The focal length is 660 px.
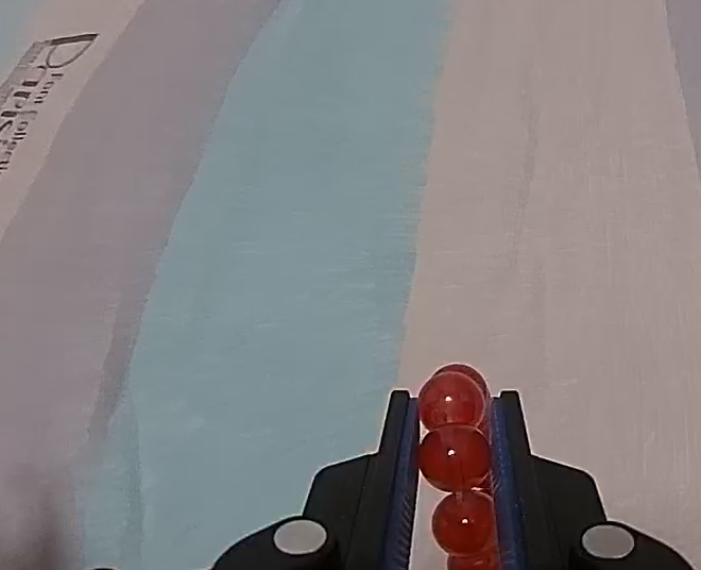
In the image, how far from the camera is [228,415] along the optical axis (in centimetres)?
30.5

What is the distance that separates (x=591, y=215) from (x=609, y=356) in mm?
79

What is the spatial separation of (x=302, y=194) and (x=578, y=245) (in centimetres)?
15.5

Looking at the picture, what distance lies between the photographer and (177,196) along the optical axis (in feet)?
1.286

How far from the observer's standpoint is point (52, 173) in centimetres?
44.1

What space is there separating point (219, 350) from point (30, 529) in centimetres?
14.5

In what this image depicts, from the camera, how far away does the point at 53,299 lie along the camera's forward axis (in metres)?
0.375

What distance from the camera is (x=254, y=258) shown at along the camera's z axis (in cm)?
35.0

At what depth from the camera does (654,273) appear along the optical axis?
11.16 inches

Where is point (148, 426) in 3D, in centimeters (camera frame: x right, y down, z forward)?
(-10.3, 7.1, 31.2)

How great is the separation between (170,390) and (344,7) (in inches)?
11.99

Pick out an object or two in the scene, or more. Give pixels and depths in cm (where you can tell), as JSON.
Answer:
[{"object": "red bead bracelet", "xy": [457, 453]}, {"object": "striped mattress cover", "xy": [655, 197], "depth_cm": 30.5}]

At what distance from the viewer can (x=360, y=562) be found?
0.251 feet

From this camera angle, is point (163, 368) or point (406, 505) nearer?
point (406, 505)

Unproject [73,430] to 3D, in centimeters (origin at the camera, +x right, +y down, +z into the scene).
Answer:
(-15.0, 7.7, 32.2)

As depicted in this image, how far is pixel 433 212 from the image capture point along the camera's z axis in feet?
1.104
